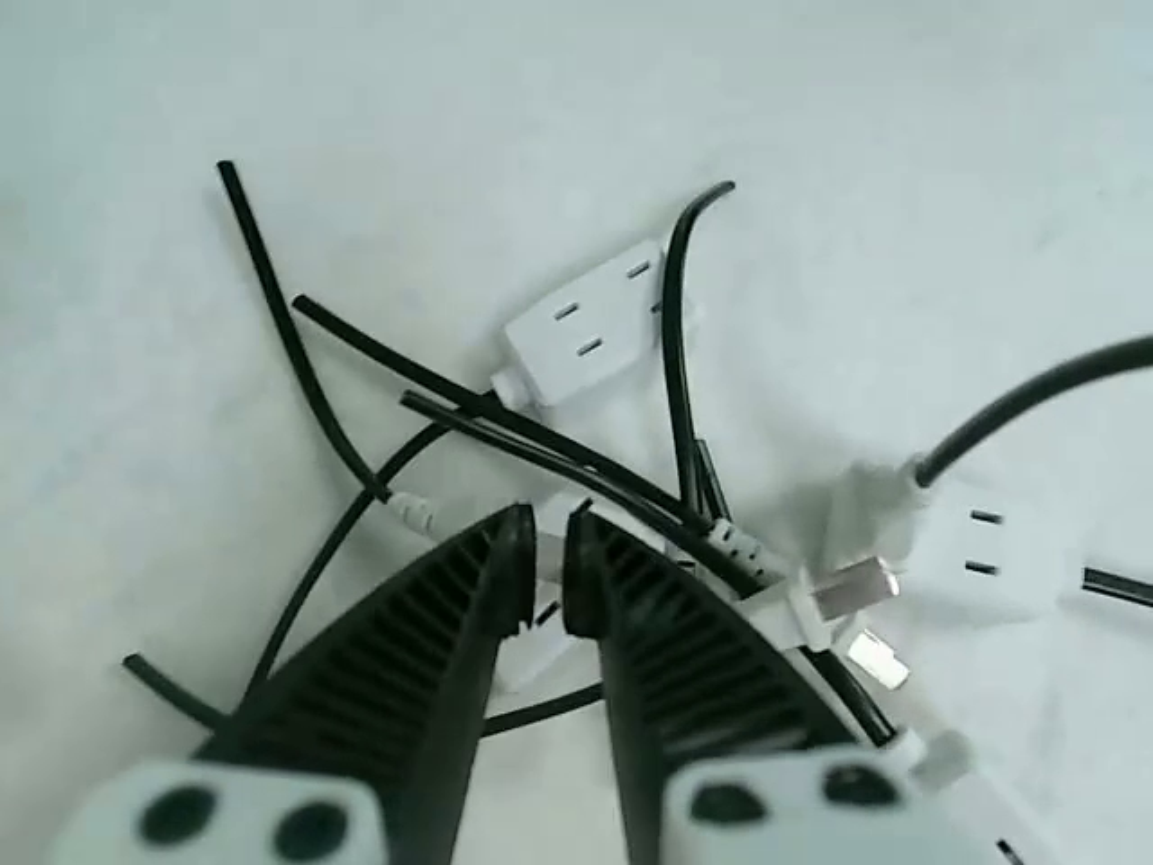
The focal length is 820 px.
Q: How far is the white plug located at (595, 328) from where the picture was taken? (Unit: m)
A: 0.209
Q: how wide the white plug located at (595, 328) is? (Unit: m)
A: 0.028
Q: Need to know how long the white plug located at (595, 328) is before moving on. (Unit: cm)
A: 5.0
